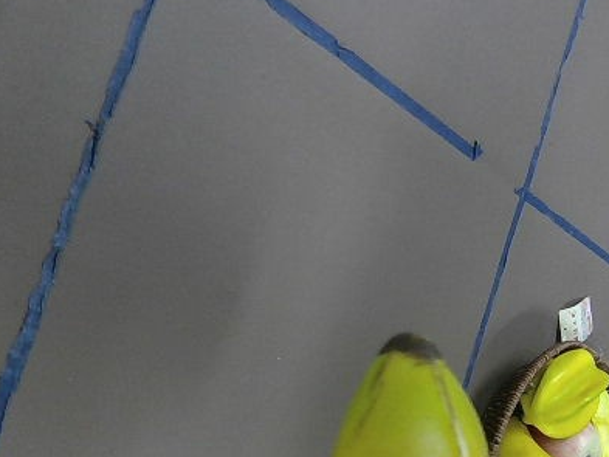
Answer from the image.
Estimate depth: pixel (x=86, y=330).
14.4 inches
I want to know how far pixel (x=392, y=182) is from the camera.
20.2 inches
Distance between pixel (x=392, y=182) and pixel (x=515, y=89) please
6.7 inches
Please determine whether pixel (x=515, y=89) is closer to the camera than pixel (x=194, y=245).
No
